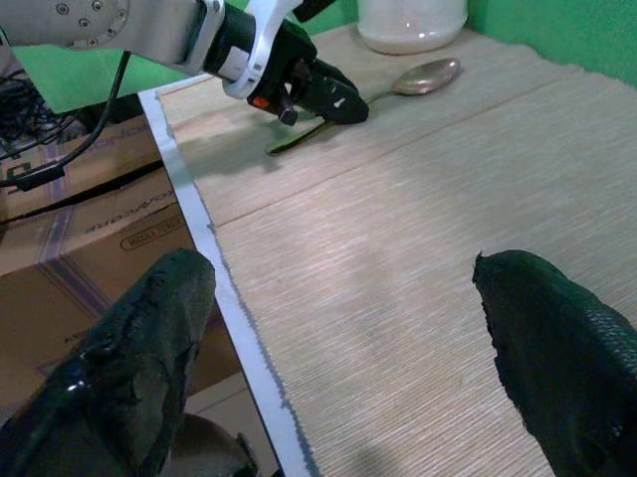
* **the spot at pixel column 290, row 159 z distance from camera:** 0.32 m
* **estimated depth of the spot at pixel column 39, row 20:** 0.20 m
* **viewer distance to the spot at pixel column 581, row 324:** 0.06 m
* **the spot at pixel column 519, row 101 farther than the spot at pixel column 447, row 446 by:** 0.15 m
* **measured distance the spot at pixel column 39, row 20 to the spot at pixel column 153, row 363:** 0.22 m
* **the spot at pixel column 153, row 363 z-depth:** 0.07 m
